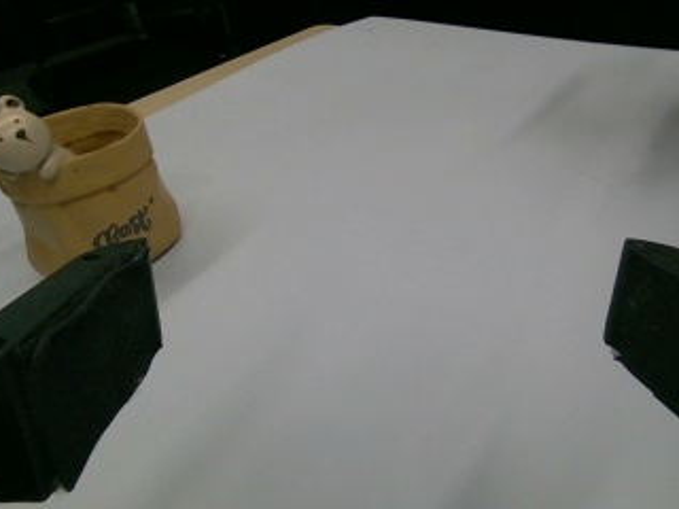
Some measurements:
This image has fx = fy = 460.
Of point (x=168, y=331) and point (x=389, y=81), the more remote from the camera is point (x=389, y=81).
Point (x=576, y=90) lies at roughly 41.8 cm from the camera.
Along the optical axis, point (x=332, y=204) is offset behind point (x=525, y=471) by 13.9 cm.
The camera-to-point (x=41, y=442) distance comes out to 6.1 cm.
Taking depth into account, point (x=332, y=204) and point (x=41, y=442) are 25.5 cm apart.
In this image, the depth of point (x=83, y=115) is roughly 26.9 cm.
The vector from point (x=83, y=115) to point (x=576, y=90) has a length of 40.2 cm.
